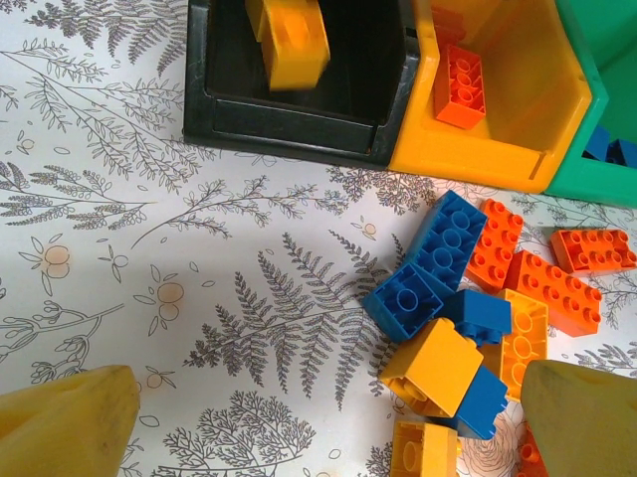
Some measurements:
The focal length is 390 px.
Name the side of the blue lego located at (403, 303) where the red-orange lego located at (573, 302) is, right or left.
Right.

If this photo were rotated a full 360 degrees, would the red-orange lego located at (573, 302) end up to the right or left of the yellow-orange lego located at (432, 368)?
Right.

